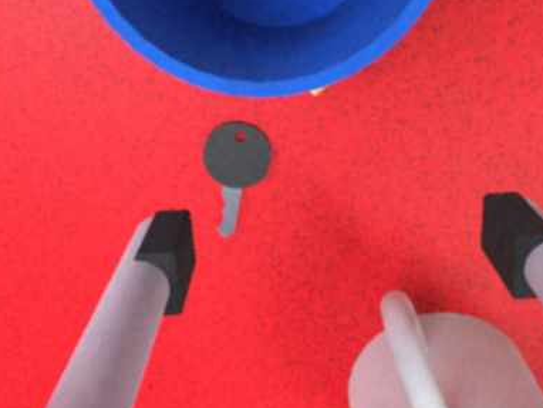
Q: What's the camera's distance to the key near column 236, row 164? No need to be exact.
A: 9 in
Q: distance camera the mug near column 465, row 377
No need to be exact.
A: 9 in
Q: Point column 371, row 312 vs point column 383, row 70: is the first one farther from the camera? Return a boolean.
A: true
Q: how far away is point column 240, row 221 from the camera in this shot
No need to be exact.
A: 10 in
